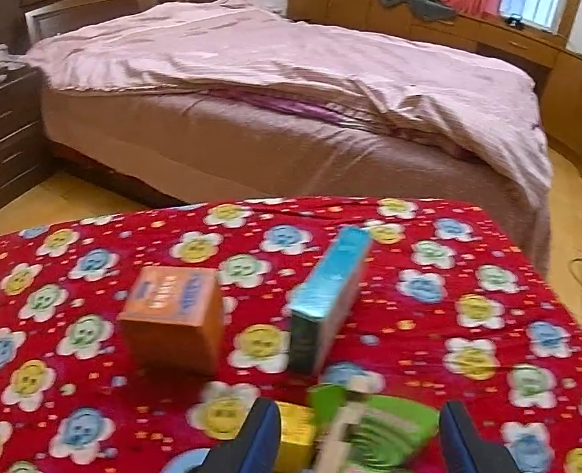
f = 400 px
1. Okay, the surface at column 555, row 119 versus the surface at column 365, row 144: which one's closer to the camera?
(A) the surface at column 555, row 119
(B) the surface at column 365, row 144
(B)
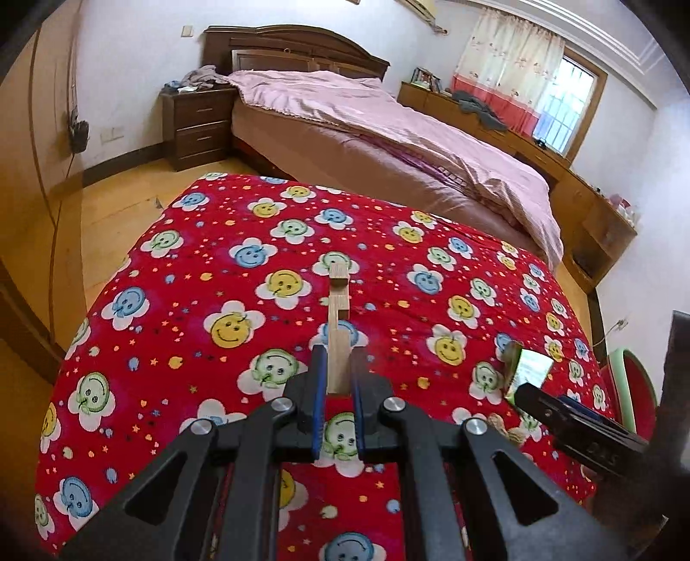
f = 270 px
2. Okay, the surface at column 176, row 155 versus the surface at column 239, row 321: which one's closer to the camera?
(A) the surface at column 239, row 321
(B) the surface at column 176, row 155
(A)
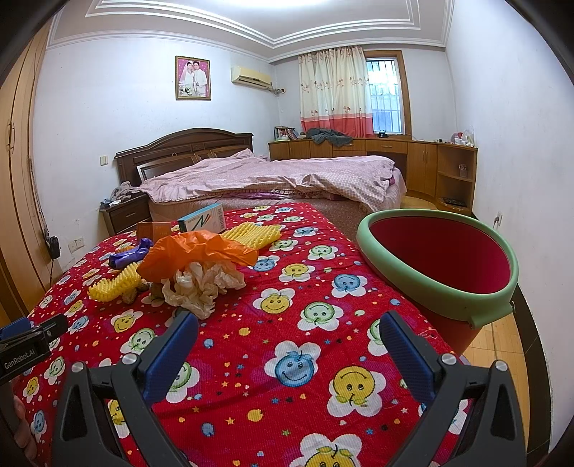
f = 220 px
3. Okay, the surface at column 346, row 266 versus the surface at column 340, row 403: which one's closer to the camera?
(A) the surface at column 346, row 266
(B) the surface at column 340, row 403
(B)
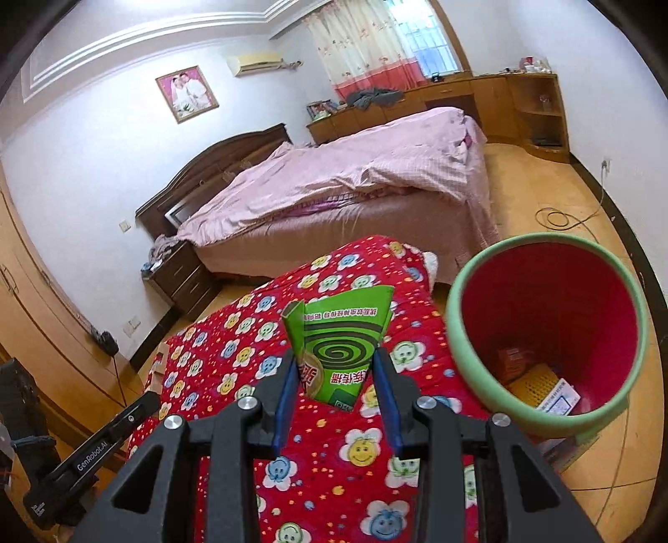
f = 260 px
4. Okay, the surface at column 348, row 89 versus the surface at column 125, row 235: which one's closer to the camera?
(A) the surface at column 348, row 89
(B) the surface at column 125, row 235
(B)
